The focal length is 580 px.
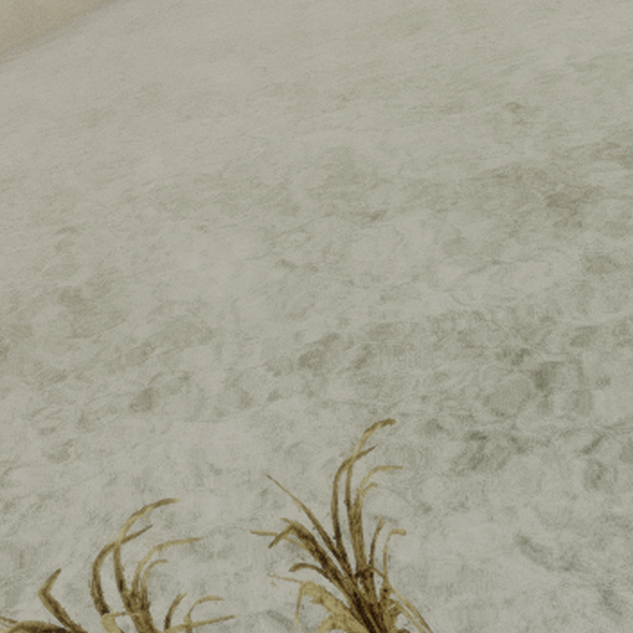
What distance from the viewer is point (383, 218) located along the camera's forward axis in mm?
5483

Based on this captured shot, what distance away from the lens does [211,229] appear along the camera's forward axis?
606cm

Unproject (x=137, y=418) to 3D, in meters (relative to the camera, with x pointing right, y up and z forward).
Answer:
(-1.35, -0.76, 4.43)

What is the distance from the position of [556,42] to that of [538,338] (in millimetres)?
5320

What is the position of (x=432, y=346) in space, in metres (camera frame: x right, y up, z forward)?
(0.86, -0.21, 4.23)

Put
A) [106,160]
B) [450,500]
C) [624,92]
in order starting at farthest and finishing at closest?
[106,160] → [624,92] → [450,500]

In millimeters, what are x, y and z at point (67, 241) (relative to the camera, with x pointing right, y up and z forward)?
(-2823, 864, 6562)

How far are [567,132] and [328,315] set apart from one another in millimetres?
3323

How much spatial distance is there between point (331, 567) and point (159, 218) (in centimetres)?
516

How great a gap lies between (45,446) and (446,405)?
299cm

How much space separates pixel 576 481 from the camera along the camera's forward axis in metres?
3.28

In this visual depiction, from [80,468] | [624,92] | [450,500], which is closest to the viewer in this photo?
[450,500]

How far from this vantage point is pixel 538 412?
364 cm

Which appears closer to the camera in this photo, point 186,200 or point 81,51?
point 186,200

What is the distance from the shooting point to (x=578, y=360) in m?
3.84

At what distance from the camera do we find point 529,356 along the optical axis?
13.0ft

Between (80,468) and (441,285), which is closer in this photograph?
(80,468)

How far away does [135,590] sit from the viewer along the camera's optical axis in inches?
88.9

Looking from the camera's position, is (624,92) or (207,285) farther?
(624,92)

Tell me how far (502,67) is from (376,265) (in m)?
4.00

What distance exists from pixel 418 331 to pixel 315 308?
0.92 m

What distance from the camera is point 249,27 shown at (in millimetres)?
10776

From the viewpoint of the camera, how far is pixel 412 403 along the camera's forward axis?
12.9ft
